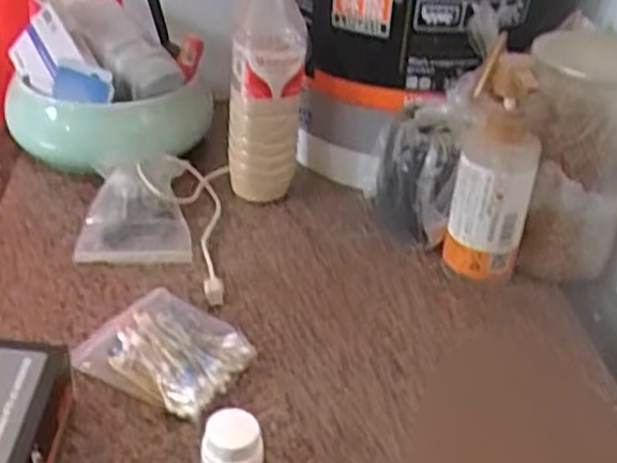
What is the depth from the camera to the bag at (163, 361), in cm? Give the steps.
Edges: (72, 364), (255, 349)
Real size across the line of sight ≈ 13.4 cm
Size in pixels = sqrt((255 - 72)^2 + (364 - 349)^2) = 184 px
Focal length ≈ 820 px
Distance = focal length * real size / size in pixels = 820 * 13.4 / 184 = 59.7 cm
